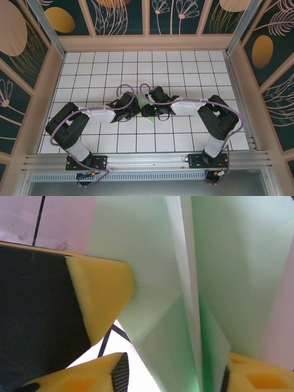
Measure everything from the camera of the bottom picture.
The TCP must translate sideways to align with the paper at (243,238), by 1.3 inches to the right.
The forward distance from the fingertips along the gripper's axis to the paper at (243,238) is 1.0 inches.
